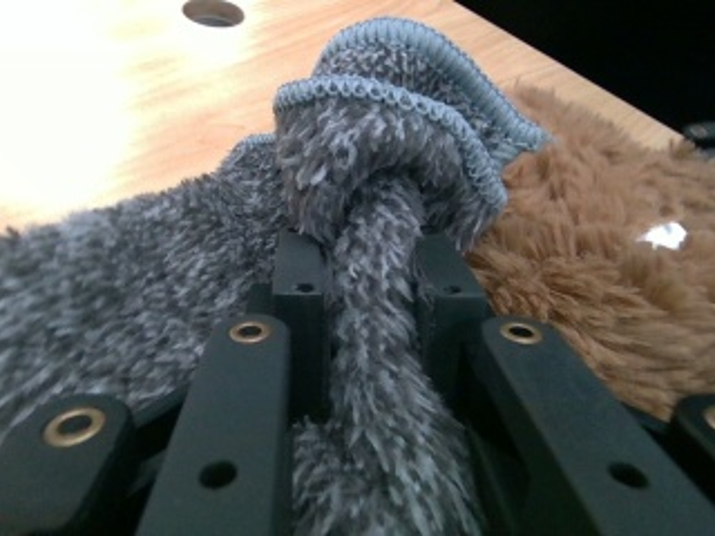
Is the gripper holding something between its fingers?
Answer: Yes, the gripper is pinching a piece of fuzzy grey fabric.
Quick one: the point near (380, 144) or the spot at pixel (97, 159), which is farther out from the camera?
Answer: spot at pixel (97, 159)
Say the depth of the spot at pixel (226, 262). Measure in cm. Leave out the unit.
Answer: 11.2
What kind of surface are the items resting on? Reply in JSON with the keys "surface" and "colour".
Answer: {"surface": "wood-look tabletop", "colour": "light brown"}
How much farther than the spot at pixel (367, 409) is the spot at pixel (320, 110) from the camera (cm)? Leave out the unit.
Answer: 2.3
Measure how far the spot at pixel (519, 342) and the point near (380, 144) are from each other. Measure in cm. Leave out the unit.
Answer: 4.7
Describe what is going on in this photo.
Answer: A dark gripper with brass-coloured rings is pinching a fluffy grey cloth with a stitched blue-grey edge, bunching it up between its jaws. A fluffy brown material with a small white spot lies to the right. Behind them is a light wood-look surface with a round hole in it.
